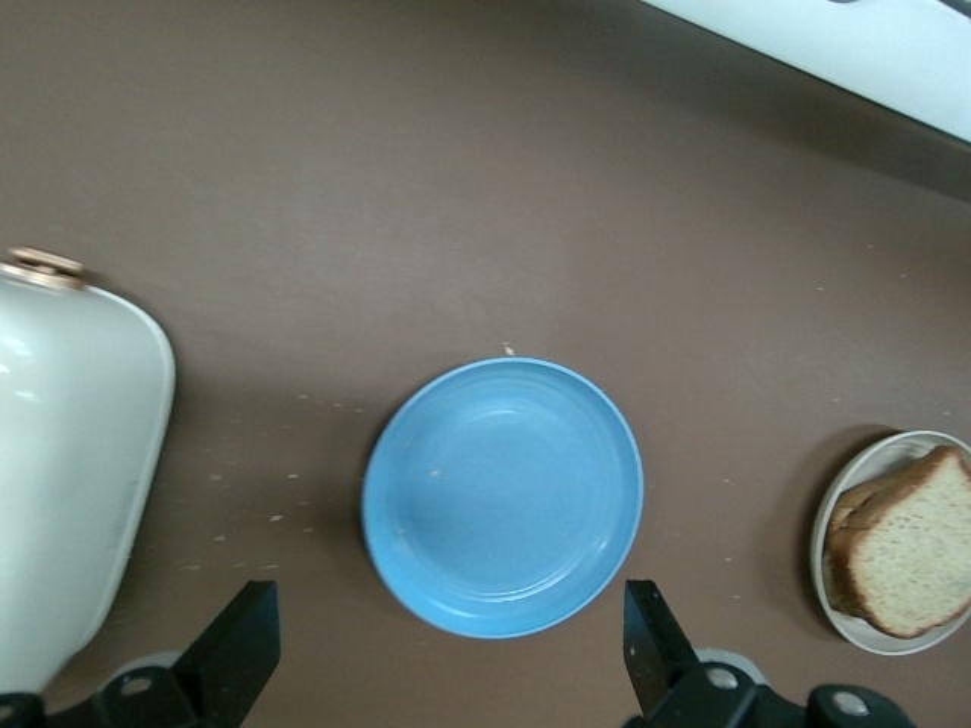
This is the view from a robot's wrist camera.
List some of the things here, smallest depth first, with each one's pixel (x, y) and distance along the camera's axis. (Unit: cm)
1. white bread bin: [87, 376]; 24.6 cm
2. blue plate: [502, 496]; 42.4 cm
3. bread slice: [897, 555]; 46.7 cm
4. white bowl: [892, 452]; 50.9 cm

